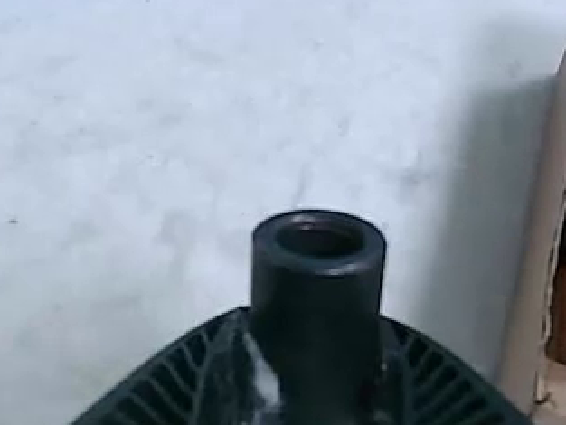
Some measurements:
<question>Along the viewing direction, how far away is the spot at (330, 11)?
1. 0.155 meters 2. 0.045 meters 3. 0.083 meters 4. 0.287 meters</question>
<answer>4</answer>
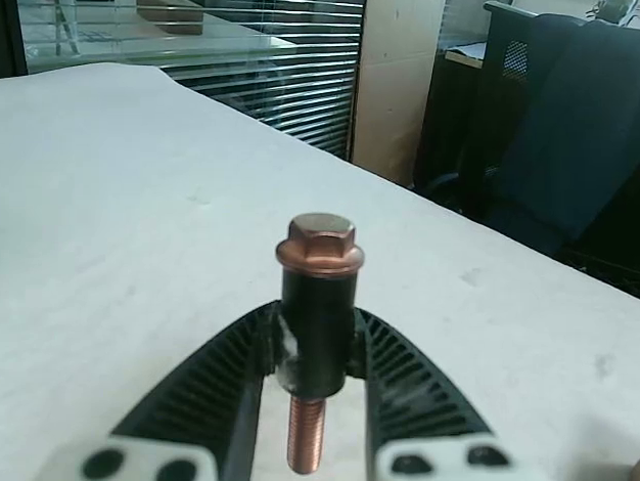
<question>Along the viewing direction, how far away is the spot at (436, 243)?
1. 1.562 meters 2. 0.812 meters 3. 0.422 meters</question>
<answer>3</answer>
